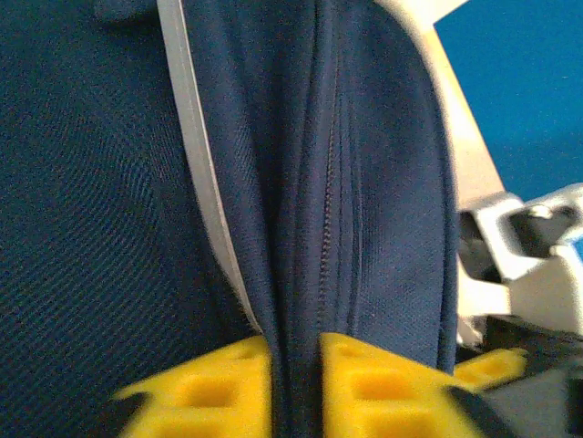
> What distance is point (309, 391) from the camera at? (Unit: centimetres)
8.2 cm
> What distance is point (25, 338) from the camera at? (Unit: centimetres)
9.1 cm
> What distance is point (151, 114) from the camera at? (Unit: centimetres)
12.7 cm
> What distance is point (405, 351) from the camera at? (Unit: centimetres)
11.3 cm
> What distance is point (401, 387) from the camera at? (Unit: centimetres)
6.9 cm
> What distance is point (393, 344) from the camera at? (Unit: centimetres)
11.1 cm
